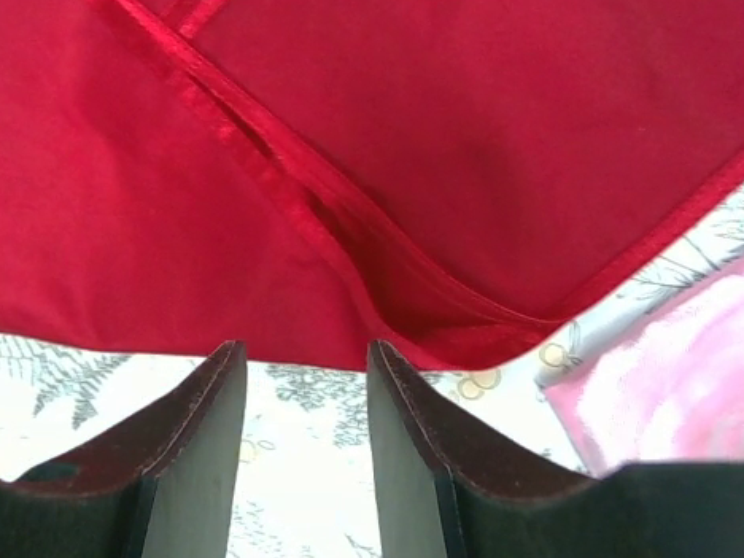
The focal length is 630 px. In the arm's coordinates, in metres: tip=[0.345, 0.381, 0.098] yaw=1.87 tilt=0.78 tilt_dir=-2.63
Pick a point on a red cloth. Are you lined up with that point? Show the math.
Red cloth: at (301, 121)
Spot straight below the gripper: (351, 304)
Offset right in the image ~ -0.018 m
Offset up in the image ~ 0.064 m
Image right, in the arm's axes = (cos(yaw), sin(yaw)) = (cos(1.87), sin(1.87)) = (-0.295, 0.956)
Image up, in the arm's axes = (-sin(yaw), cos(yaw)) = (-0.956, -0.295)
Move = offset right * image right + offset up * image up = -0.018 * (-0.295, 0.956) + 0.064 * (-0.956, -0.295) = (-0.056, -0.036) m
Target = tip + move = (0.345, 0.381) + (-0.056, -0.036) = (0.289, 0.345) m
Length of the move = sqrt((-0.056)**2 + (-0.036)**2) = 0.067 m
Lined up (within 0.02 m)? 0.067 >= 0.02, so no
